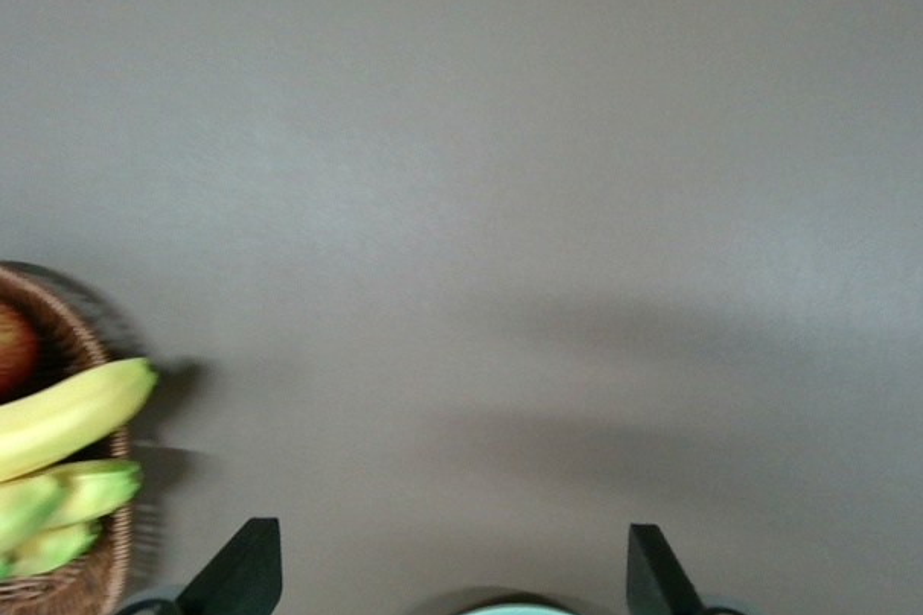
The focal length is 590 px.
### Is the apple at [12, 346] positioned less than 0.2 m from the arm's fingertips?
No

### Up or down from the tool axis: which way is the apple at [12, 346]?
Up

